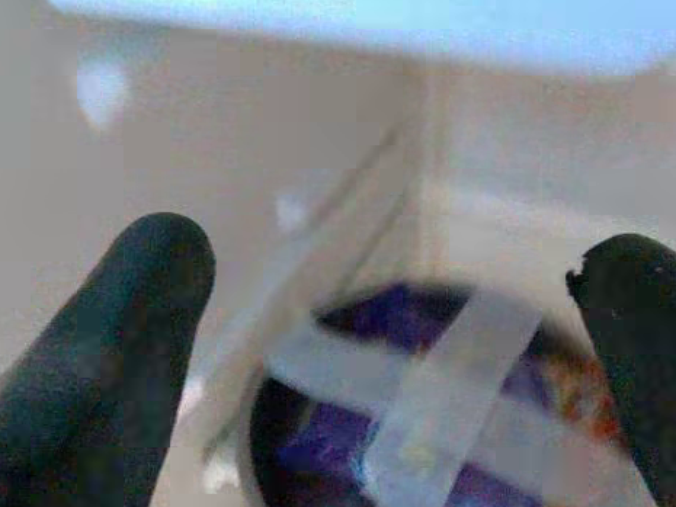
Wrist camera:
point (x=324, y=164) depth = 0.293 meters
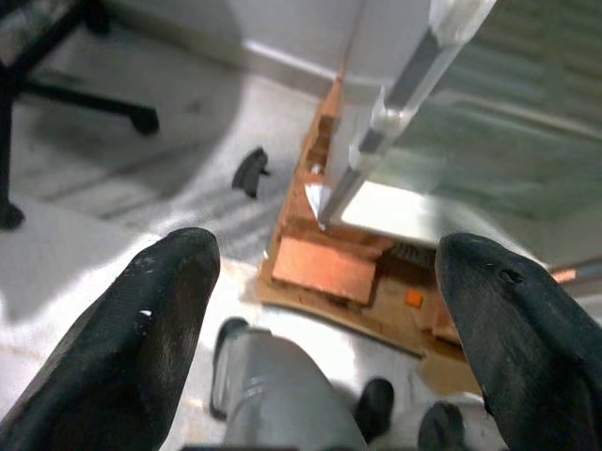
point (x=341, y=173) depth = 0.492 meters
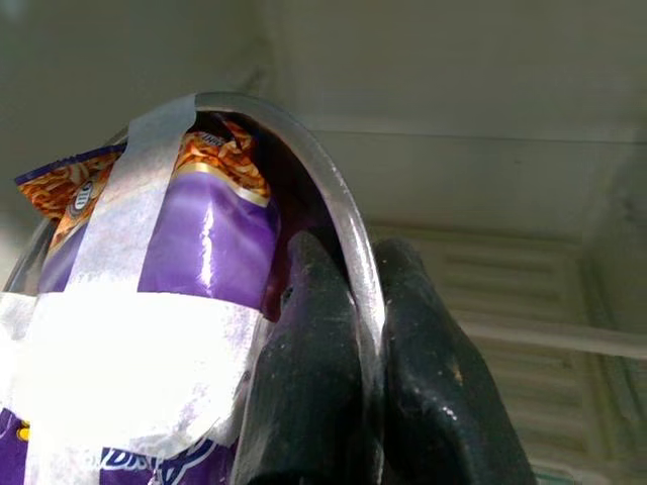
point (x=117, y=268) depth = 0.103 meters
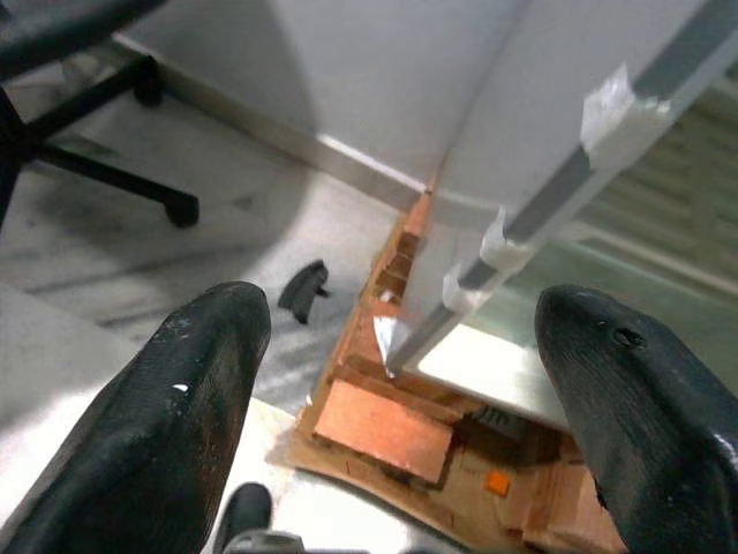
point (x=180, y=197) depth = 0.822 meters
